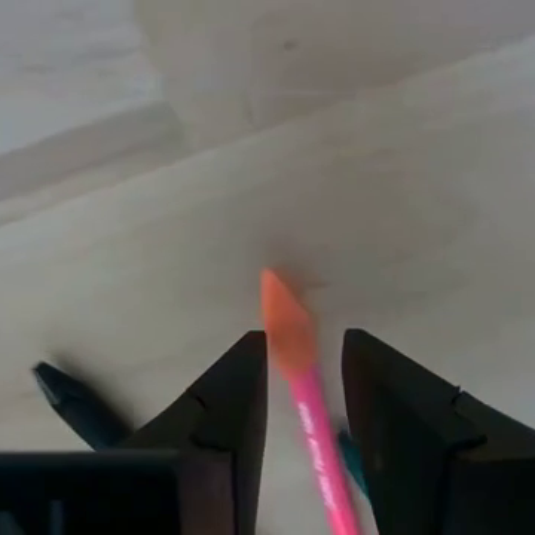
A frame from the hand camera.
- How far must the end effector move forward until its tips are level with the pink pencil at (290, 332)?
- About 1.5 cm.
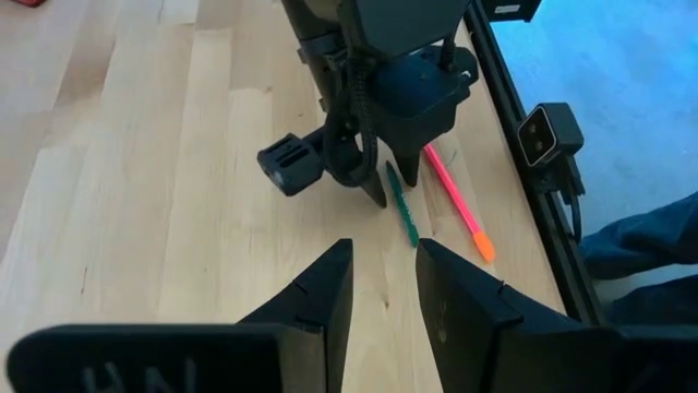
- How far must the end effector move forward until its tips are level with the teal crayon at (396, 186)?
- About 22.3 cm.
